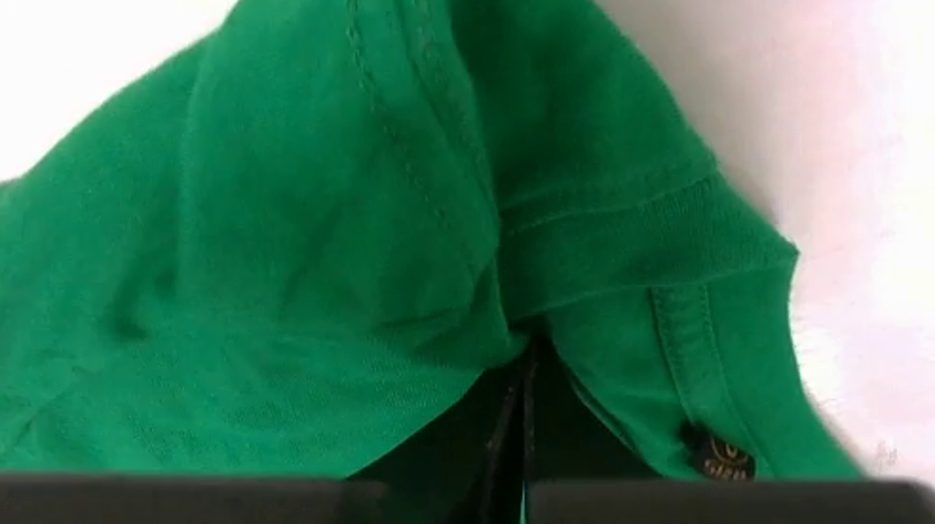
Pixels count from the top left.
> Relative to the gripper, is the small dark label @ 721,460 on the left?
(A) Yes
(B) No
(B)
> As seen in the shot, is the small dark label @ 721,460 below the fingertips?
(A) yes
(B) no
(A)
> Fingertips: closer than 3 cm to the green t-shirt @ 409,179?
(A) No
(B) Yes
(A)
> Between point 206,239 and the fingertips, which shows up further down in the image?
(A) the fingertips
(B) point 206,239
(A)
